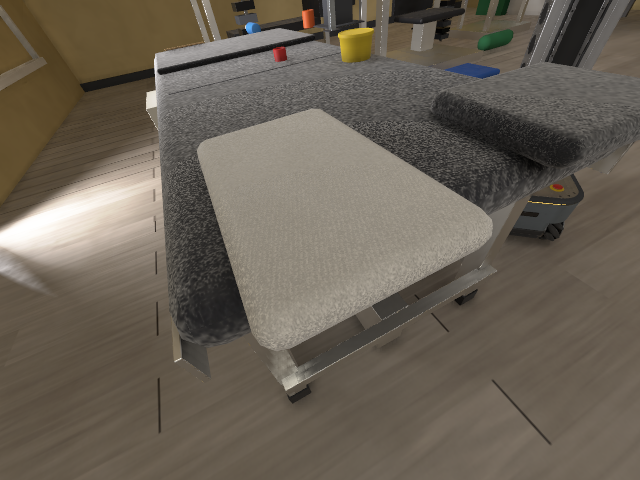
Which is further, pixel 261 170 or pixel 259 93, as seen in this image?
pixel 259 93

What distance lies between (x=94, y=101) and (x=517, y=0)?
25.337 ft

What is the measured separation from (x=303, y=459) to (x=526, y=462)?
1.954ft

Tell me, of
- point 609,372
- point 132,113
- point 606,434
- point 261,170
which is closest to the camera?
point 261,170

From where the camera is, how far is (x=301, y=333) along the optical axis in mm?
203

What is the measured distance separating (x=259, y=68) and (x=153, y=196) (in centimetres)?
128.3

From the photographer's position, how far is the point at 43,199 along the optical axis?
195.3cm

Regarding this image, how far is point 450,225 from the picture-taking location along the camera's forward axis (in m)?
0.242

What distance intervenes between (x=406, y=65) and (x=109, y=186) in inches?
88.29

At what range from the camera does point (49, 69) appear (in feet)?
11.723

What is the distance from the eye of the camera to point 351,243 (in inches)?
9.39

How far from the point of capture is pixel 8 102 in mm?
2505

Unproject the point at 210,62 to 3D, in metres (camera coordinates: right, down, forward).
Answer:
(-0.506, -0.820, 1.178)

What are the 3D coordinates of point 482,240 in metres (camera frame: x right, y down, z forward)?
(0.159, 0.000, 0.249)

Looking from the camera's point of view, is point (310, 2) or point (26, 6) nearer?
point (310, 2)

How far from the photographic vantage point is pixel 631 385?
2.497 ft

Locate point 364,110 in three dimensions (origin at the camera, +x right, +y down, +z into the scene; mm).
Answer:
(103, -300, 592)

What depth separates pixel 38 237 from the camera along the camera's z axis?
1.617 m

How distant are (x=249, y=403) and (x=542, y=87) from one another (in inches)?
42.89

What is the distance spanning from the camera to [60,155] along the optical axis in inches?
99.93

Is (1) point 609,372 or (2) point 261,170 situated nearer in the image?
(2) point 261,170

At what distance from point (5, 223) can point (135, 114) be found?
2.061 meters

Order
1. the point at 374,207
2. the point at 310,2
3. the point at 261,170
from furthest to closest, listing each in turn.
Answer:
1. the point at 310,2
2. the point at 261,170
3. the point at 374,207
